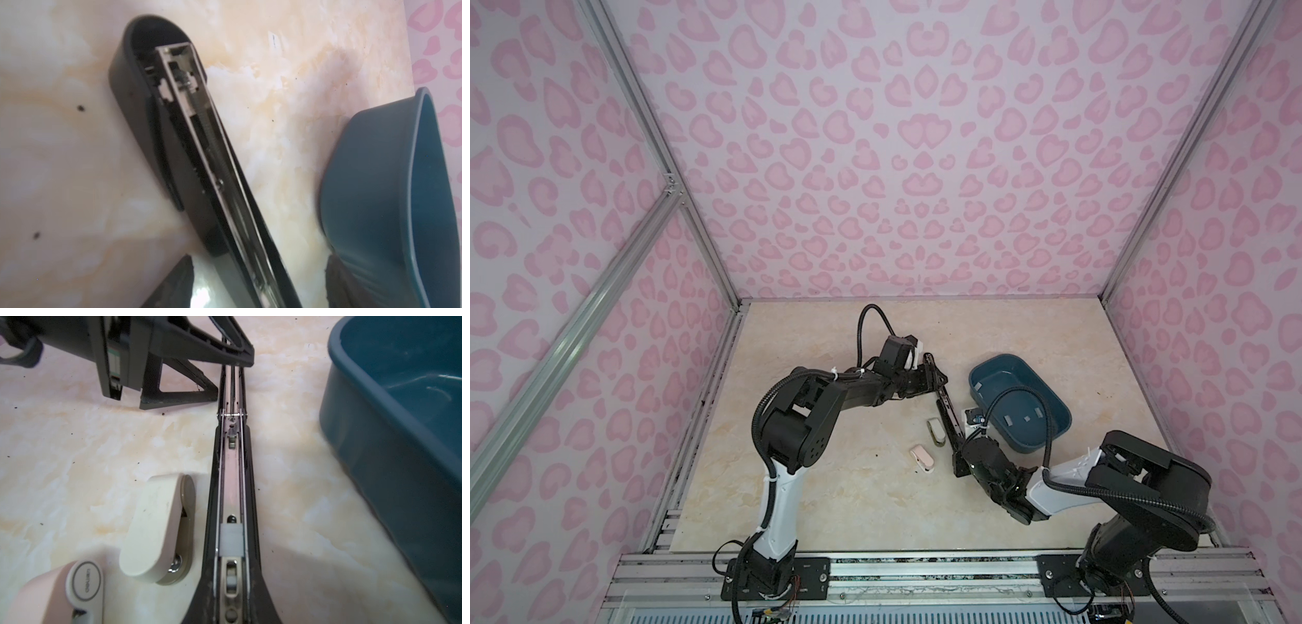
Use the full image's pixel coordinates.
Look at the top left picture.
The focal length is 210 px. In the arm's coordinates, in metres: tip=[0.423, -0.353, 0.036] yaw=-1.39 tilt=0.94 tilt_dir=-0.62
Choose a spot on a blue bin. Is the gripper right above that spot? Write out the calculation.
Blue bin: pixel (391, 186)
Going straight down, the gripper lands at: (256, 268)
Gap right in the picture ≈ 0.080 m
Gap up in the picture ≈ 0.031 m
Picture right, in the arm's axes = (cos(yaw), sin(yaw)) = (cos(-1.39), sin(-1.39)) = (0.180, -0.984)
Picture up, in the arm's axes = (-sin(yaw), cos(yaw)) = (0.984, 0.180)
Move = gap right × picture right + gap up × picture up = 0.080 × (0.180, -0.984) + 0.031 × (0.984, 0.180) = (0.045, -0.073) m
Target = tip + move = (0.423, -0.353) + (0.045, -0.073) = (0.468, -0.426) m
Distance to move = √(0.045² + (-0.073)²) = 0.086 m
Lined up (within 0.02 m)? 0.086 ≥ 0.02, so no
